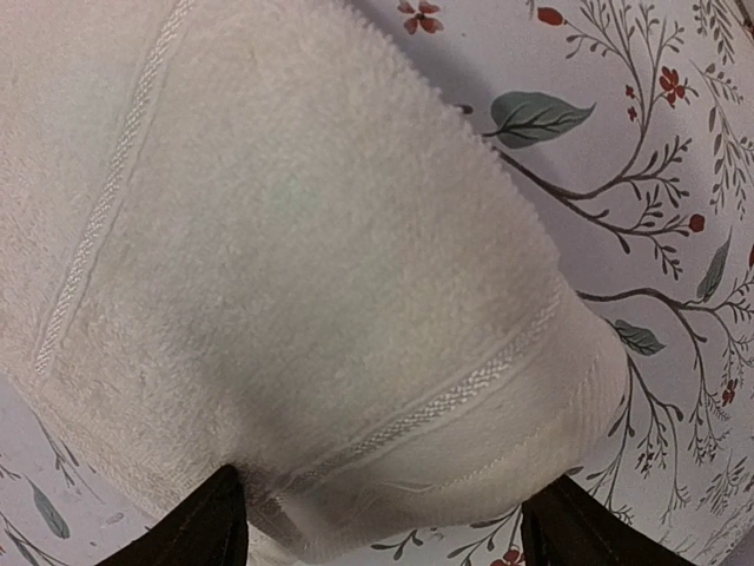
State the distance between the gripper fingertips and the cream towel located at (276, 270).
About 6.0 cm.

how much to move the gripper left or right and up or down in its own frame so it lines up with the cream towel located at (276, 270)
2.3 cm left and 5.4 cm up.

